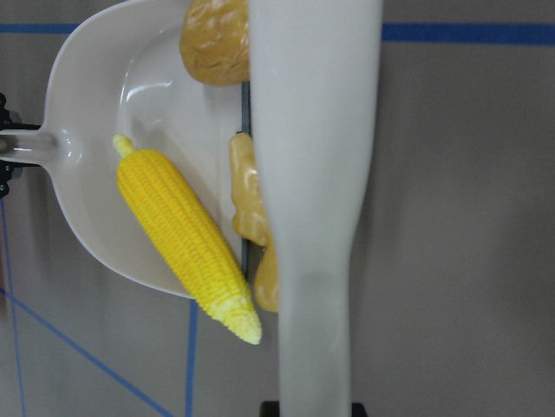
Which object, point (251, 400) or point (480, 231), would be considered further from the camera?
point (251, 400)

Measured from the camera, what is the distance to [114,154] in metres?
0.390

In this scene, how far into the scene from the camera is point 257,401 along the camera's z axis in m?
0.363

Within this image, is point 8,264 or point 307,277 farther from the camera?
point 8,264

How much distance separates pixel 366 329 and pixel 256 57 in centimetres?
22.2

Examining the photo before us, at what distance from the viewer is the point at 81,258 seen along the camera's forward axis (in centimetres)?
48.8

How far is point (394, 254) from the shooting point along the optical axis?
261mm

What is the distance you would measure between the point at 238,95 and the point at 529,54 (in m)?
0.188

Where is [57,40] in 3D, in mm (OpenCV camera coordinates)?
(-232, -175, 420)

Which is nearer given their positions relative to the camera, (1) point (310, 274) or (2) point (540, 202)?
(1) point (310, 274)

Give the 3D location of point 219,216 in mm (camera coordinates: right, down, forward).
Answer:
(-49, 8, 338)

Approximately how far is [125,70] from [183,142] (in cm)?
9.3

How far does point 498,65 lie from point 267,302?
0.207 metres

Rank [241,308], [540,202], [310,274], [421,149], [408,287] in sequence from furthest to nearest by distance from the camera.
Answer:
[241,308], [408,287], [421,149], [540,202], [310,274]

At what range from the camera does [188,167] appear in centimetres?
34.8

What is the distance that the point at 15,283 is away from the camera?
2.020ft

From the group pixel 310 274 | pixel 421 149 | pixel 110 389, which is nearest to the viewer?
pixel 310 274

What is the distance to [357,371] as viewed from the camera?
0.971 ft

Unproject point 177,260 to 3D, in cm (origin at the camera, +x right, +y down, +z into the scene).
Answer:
(-7.7, 4.0, 30.5)

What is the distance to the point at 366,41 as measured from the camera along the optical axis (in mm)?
112

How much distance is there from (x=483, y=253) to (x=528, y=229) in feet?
0.088

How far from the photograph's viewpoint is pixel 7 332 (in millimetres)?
676

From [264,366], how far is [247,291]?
90 millimetres
